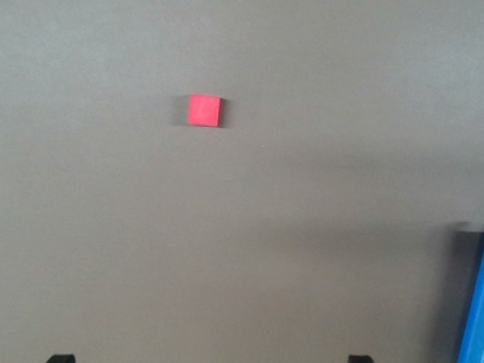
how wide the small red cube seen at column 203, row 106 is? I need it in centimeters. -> 3.5cm wide.
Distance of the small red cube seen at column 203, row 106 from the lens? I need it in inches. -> Looks like 21.3in.
